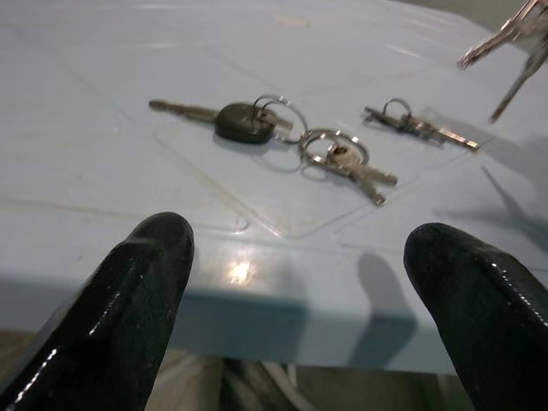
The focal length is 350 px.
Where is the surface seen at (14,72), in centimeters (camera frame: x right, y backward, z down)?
(-15.2, -20.0, -7.7)

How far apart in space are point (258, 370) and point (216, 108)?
796mm

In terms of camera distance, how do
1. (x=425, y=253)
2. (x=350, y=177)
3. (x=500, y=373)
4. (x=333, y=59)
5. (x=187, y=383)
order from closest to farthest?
(x=500, y=373), (x=425, y=253), (x=350, y=177), (x=333, y=59), (x=187, y=383)

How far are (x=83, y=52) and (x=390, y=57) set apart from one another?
11.77 inches

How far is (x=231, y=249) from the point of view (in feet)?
0.435

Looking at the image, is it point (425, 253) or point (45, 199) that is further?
point (45, 199)

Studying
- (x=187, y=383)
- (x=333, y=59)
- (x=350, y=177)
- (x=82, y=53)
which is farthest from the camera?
(x=187, y=383)

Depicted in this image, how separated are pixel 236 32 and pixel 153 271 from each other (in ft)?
1.068

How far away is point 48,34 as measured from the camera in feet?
0.816

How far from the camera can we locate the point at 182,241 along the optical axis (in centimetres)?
9.1

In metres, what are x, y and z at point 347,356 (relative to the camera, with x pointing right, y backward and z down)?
(0.026, -0.129, 0.056)

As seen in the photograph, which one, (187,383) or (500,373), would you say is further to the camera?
(187,383)

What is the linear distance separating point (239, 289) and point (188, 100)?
0.457 ft

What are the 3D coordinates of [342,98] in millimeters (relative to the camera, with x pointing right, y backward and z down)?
(50, -263, -81)

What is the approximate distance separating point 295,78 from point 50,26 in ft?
0.622

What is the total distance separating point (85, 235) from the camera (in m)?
0.124

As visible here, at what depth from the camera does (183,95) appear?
21.8cm

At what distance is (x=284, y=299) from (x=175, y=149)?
97mm

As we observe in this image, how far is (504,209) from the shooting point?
0.628 ft

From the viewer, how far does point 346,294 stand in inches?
4.99

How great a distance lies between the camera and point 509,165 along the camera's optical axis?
0.233 m

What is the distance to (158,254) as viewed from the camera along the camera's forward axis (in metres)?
0.075

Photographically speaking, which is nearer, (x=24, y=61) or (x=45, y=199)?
(x=45, y=199)
